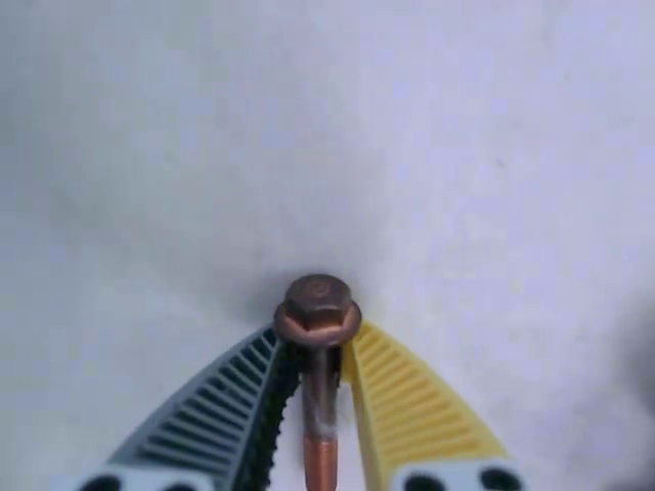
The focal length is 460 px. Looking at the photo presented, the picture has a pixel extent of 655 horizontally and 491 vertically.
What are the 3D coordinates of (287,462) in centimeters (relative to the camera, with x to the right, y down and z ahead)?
(-1.3, 6.8, 14.8)

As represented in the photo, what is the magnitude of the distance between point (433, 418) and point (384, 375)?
0.049 feet

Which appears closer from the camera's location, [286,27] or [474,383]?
[286,27]

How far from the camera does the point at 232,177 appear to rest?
0.111m

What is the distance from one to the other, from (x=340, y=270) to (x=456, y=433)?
0.166 feet

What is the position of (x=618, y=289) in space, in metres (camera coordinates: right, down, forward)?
(0.078, 0.011, 0.125)

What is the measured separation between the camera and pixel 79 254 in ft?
0.387

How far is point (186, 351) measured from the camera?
0.423 ft

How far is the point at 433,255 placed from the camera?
119 mm

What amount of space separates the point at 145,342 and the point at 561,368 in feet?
0.390

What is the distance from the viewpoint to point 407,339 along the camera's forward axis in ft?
0.427

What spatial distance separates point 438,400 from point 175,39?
0.094m

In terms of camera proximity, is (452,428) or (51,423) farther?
(51,423)

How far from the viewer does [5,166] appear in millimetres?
109

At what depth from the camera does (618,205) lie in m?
0.114

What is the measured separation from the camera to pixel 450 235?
11.7 centimetres

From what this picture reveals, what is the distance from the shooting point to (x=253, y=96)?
105 mm

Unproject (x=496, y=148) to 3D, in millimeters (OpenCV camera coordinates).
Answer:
(40, -24, 109)

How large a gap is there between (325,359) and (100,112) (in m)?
0.078

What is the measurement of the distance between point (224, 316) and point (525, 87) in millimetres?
93

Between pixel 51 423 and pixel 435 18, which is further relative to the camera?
pixel 51 423
